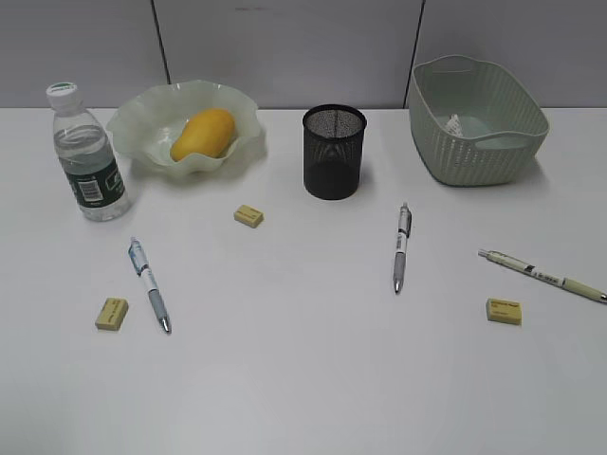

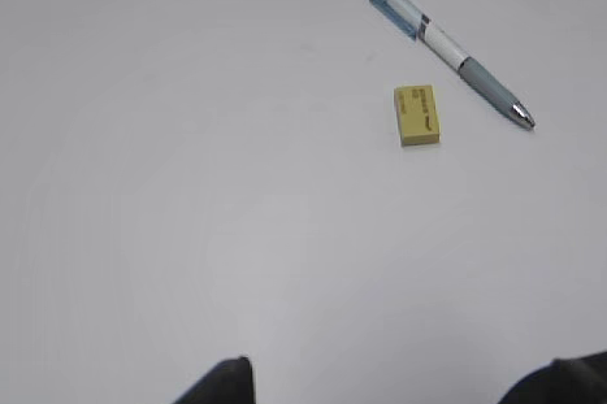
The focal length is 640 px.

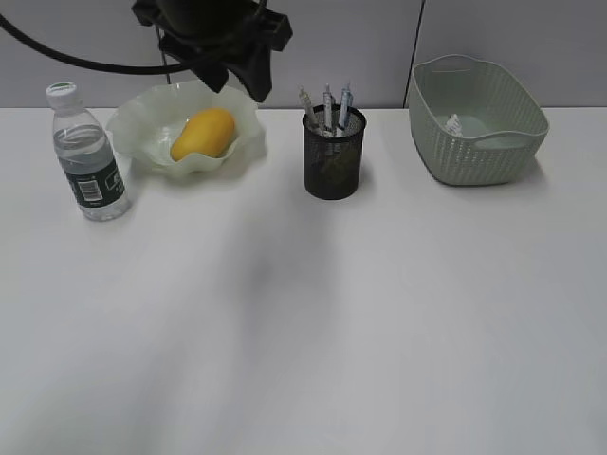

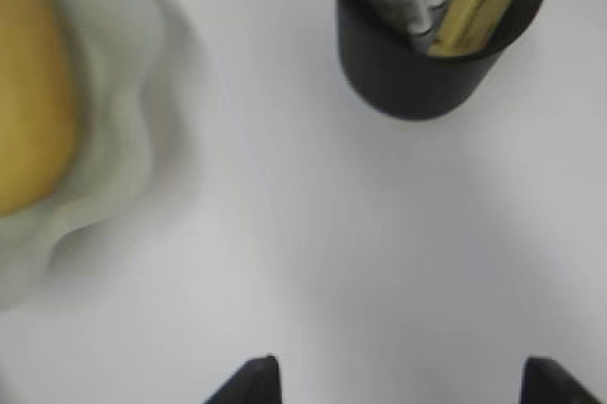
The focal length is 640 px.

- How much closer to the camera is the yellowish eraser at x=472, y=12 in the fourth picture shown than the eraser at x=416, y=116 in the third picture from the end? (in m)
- 0.080 m.
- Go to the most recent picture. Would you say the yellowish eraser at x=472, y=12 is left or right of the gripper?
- Right.
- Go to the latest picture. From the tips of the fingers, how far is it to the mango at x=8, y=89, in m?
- 0.241 m.
